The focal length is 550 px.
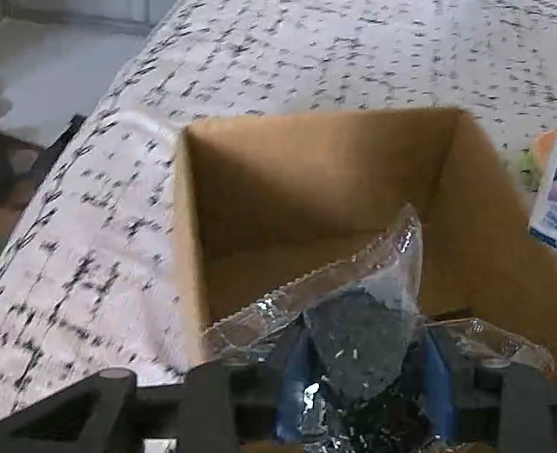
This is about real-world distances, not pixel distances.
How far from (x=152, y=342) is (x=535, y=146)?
0.310 m

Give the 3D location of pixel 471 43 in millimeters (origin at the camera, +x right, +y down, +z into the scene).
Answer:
(204, -198, 546)

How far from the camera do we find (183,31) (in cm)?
50.1

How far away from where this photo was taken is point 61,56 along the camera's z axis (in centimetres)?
134.3

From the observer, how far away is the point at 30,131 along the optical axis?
113.8 centimetres

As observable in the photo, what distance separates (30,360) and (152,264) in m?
0.093

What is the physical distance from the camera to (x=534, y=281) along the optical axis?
236 mm

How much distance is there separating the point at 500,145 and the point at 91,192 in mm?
314

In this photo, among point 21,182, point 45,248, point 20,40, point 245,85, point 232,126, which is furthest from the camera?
point 20,40

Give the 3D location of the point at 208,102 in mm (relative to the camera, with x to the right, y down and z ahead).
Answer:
(-57, -97, 428)

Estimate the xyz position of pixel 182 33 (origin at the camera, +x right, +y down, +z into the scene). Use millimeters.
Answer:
(-96, -180, 499)

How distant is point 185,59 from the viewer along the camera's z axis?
1.524ft

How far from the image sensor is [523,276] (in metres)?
0.245

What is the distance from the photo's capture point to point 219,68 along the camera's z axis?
1.521 feet

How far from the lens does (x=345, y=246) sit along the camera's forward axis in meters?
0.334

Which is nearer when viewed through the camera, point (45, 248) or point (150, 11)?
point (45, 248)

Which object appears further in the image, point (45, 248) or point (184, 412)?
point (45, 248)

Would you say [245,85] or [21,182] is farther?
[21,182]

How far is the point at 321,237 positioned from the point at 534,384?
25.2 cm

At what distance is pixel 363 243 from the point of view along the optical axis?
335 mm

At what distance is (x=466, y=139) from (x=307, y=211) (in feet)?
0.324

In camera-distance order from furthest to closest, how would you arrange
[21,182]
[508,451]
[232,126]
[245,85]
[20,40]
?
[20,40] > [21,182] > [245,85] > [232,126] > [508,451]

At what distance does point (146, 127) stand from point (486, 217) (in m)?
0.250
